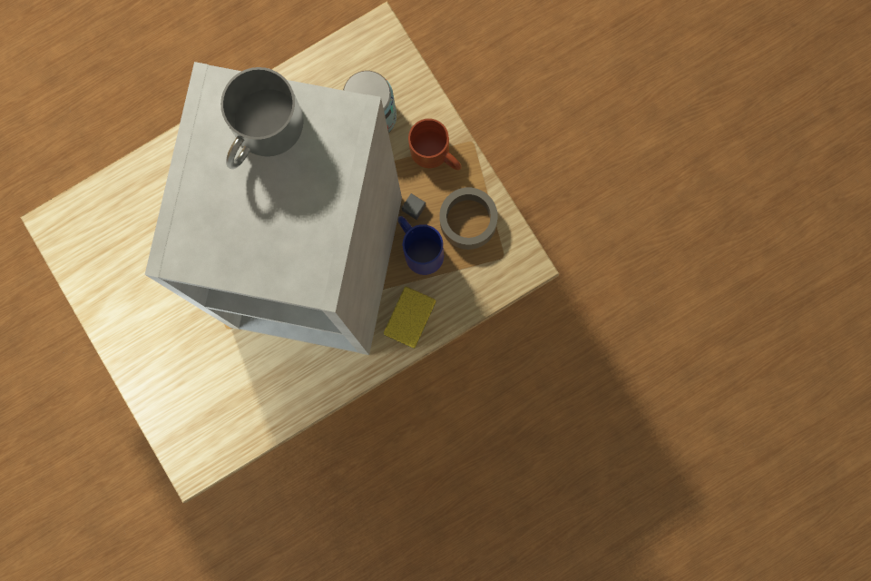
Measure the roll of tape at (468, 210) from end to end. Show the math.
True size: about 10.6 cm
Opposite edges: (464, 248), (472, 187)
Apparent size = sqrt((472 - 464)^2 + (248 - 187)^2) = 62 px
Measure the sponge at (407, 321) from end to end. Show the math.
True size: about 9.0 cm
Opposite edges: (399, 340), (420, 293)
Apparent size = sqrt((420 - 399)^2 + (340 - 293)^2) = 51 px
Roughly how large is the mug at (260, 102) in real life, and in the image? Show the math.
True size: about 11.0 cm
Opposite edges: (257, 67), (266, 155)
Apparent size = sqrt((266 - 257)^2 + (155 - 67)^2) = 88 px
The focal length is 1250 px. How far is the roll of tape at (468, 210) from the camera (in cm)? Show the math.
Distance from the camera = focal length * true size / apparent size = 1250 * 10.6 / 62 = 213.7 cm
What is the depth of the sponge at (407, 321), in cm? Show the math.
Distance from the camera = focal length * true size / apparent size = 1250 * 9.0 / 51 = 220.6 cm
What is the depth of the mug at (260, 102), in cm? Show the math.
Distance from the camera = focal length * true size / apparent size = 1250 * 11.0 / 88 = 156.2 cm
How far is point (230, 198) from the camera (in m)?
1.592
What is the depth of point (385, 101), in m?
2.083
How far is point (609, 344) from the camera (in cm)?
280.6
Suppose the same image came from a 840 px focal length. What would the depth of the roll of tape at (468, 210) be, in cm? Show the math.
Distance from the camera = focal length * true size / apparent size = 840 * 10.6 / 62 = 143.6 cm
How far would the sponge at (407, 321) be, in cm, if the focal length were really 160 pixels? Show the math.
Distance from the camera = focal length * true size / apparent size = 160 * 9.0 / 51 = 28.2 cm
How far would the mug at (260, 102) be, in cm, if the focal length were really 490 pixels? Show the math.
Distance from the camera = focal length * true size / apparent size = 490 * 11.0 / 88 = 61.2 cm
